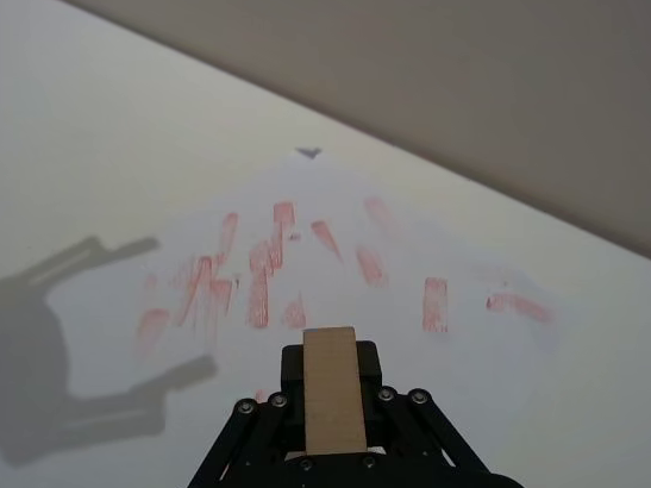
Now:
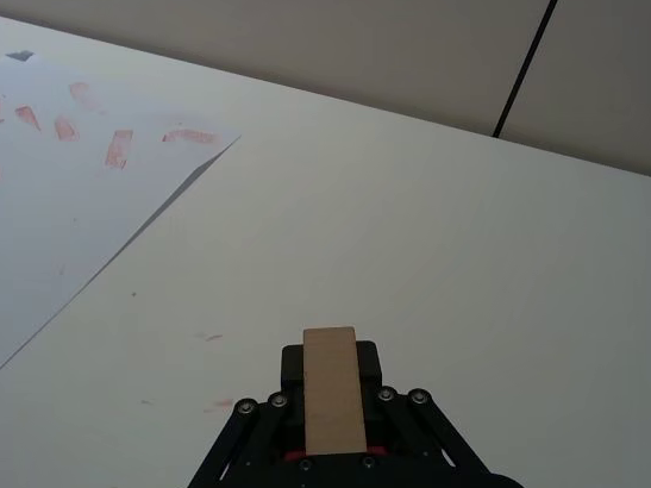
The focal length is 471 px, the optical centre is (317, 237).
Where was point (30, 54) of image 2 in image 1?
[319, 150]
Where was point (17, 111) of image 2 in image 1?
[313, 226]
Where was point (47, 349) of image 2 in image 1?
out of view
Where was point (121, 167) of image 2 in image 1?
[444, 338]
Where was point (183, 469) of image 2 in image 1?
out of view
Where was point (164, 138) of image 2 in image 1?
[489, 303]
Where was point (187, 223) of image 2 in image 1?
[545, 456]
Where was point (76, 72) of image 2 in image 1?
[370, 182]
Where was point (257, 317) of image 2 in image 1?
out of view
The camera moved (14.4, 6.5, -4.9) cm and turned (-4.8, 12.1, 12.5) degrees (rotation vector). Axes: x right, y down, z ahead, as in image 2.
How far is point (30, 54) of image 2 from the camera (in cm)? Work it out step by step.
Same point in image 1: (319, 150)
Lens distortion: small
Without the rotation = (319, 150) rotated by (4.8, -12.1, -12.5) degrees = (193, 119)
Shift in x = 193 − 30 = 163 px
Pixels from centre = 193 − 317 = -124 px
Depth = (focal length × move right − pixels from centre × move ahead) ÷ shift = (471 × 14.4 − (-124) × (-4.9)) ÷ 163 = (6782.4 − 607.6) ÷ 163 = 6174.8 ÷ 163 = 37.9 cm
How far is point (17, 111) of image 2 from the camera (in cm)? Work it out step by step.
Same point in image 1: (313, 226)
Lens distortion: small
Without the rotation = (313, 226) rotated by (4.8, -12.1, -12.5) degrees = (206, 198)
Shift in x = 206 − 17 = 189 px
Pixels from centre = 206 − 317 = -111 px
Depth = (focal length × move right − pixels from centre × move ahead) ÷ shift = (471 × 14.4 − (-111) × (-4.9)) ÷ 189 = (6782.4 − 543.9) ÷ 189 = 6238.5 ÷ 189 = 33.0 cm
